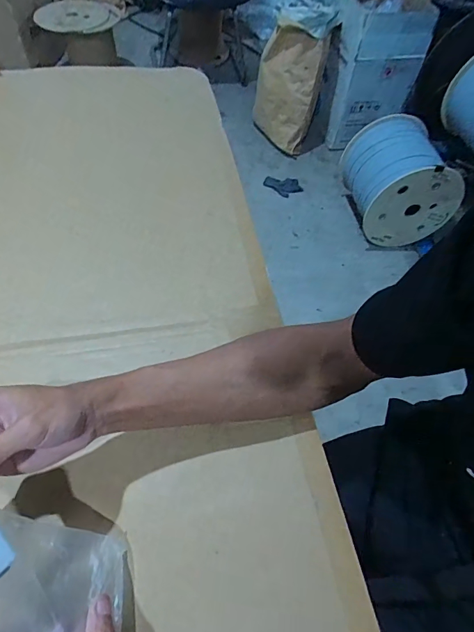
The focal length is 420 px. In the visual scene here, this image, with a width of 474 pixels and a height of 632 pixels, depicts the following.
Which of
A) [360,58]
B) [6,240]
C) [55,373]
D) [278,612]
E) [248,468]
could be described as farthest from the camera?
[360,58]

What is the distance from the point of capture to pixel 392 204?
1.504 meters

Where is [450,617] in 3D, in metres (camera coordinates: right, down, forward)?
(0.199, 0.281, 0.384)

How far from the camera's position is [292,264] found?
5.148 feet

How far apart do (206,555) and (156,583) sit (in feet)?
0.155

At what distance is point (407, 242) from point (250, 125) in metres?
0.933

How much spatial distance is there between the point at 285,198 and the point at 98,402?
1.578m

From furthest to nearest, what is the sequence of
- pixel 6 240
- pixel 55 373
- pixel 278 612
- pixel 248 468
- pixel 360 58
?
pixel 360 58 → pixel 6 240 → pixel 55 373 → pixel 248 468 → pixel 278 612

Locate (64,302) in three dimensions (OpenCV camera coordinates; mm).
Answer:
(-213, -16, 505)

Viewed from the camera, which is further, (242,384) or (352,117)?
(352,117)

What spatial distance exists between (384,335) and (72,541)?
0.312 metres

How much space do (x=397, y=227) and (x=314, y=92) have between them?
0.699 metres

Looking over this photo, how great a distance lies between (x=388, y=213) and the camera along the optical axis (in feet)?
5.052

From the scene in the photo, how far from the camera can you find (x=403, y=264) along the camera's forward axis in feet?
5.322

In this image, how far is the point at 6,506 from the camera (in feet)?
1.197

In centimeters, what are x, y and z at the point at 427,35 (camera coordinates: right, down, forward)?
(73.2, -108.1, 169.7)

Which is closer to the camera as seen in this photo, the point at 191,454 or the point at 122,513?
the point at 122,513

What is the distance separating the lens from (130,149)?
2.187 ft

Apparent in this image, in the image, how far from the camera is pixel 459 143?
1821 millimetres

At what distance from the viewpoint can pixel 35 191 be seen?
598 millimetres

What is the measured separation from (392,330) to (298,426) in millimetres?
137

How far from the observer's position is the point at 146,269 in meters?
0.546

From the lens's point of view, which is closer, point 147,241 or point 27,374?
point 27,374
